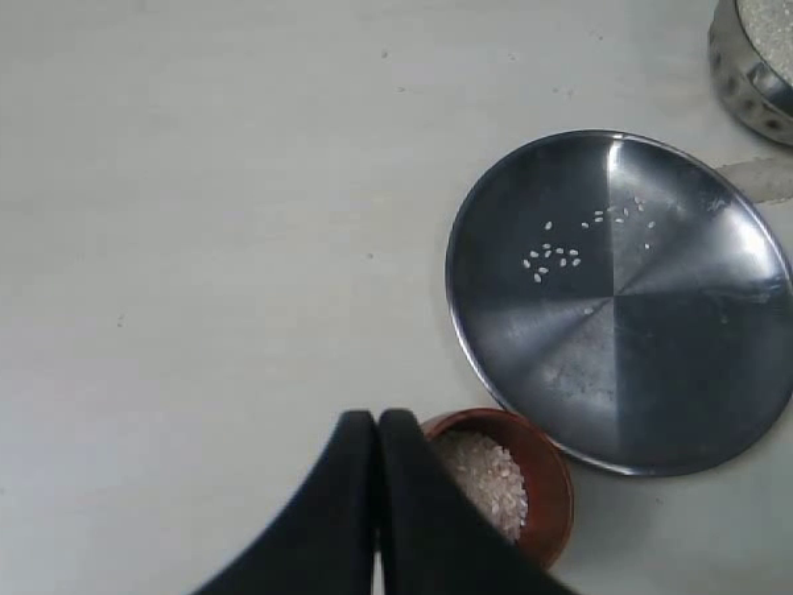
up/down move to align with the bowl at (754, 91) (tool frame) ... Up: 2 inches
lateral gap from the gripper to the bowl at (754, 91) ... Right: 9 inches
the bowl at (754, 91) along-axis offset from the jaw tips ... 12 inches
